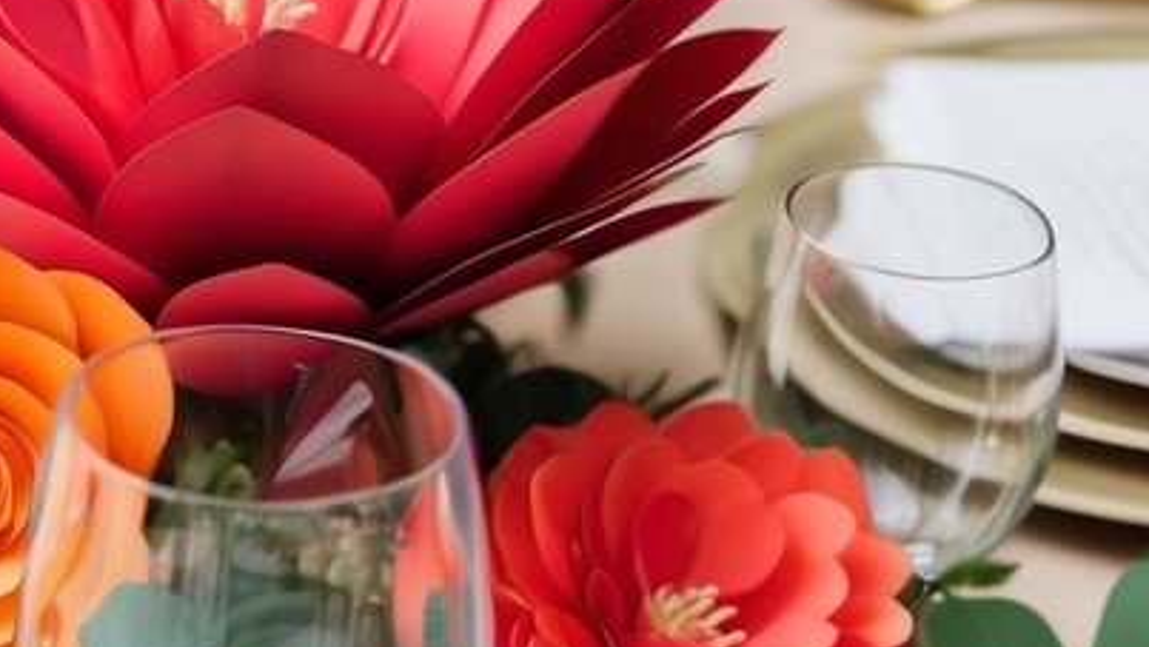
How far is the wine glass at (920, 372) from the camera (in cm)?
86.5
